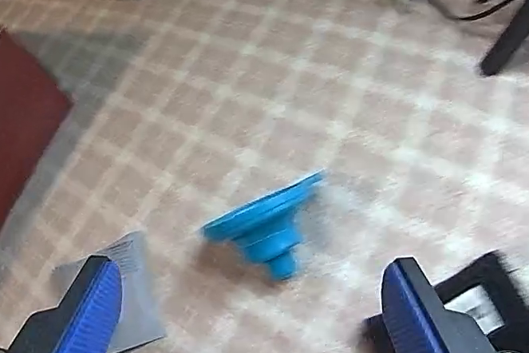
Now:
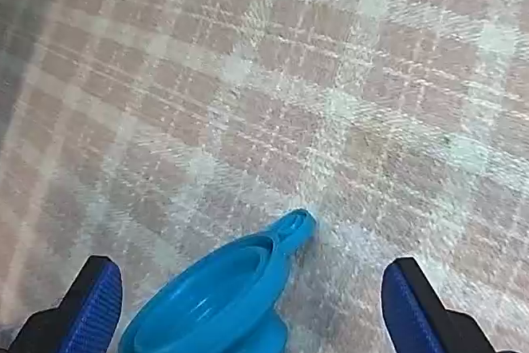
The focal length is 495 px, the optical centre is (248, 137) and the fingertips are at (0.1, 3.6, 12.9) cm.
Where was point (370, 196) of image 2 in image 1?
[351, 174]
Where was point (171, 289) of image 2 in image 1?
[220, 219]
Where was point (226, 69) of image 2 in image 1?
[269, 107]
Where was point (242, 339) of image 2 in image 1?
[269, 221]
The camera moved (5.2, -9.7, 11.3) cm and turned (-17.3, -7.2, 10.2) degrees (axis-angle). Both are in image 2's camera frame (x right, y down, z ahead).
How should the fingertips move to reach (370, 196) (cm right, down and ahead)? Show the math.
In image 1: (351, 174)
Lens distortion: small
Corrected for the turn = (351, 174) rotated by (17.3, 7.2, -10.2) degrees = (414, -5)
Parallax in y = -5 - 196 = -201 px
Pixels from centre = -5 - 137 = -142 px
Depth = (focal length · move down - pixels from centre · move ahead) / parallax = (495 · (-9.7) - (-142) · 11.3) / (-201) = (-4801.5 - (-1604.6)) / (-201) = -3196.9 / (-201) = 15.9 cm
Right of the camera = (x - centre x) · depth / focal length = (370 - 248) · 15.9 / 495 = 3.9 cm
Down from the camera = (y - centre y) · depth / focal length = (196 - 137) · 15.9 / 495 = 1.9 cm
From the fingertips = (right, down, depth) - fingertips = (3.9, 1.9, 15.9) - (0.1, 3.6, 12.9) = (3.8, -1.7, 3.0) cm
Is that point where the fingertips would close? no
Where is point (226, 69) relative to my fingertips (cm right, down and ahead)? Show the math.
In image 1: (269, 107)
Lens distortion: small
Corrected for the turn = (269, 107) rotated by (17.3, 7.2, -10.2) degrees = (316, -61)
Parallax in y = -61 - 69 = -130 px
Pixels from centre = -61 - 137 = -198 px
Depth = (focal length · move down - pixels from centre · move ahead) / parallax = (495 · (-9.7) - (-198) · 11.3) / (-130) = (-4801.5 - (-2237.4)) / (-130) = -2564.1 / (-130) = 19.7 cm
Right of the camera = (x - centre x) · depth / focal length = (226 - 248) · 19.7 / 495 = -0.9 cm
Down from the camera = (y - centre y) · depth / focal length = (69 - 137) · 19.7 / 495 = -2.7 cm
From the fingertips = (right, down, depth) - fingertips = (-0.9, -2.7, 19.7) - (0.1, 3.6, 12.9) = (-1.0, -6.3, 6.8) cm
Is that point where the fingertips would close? no
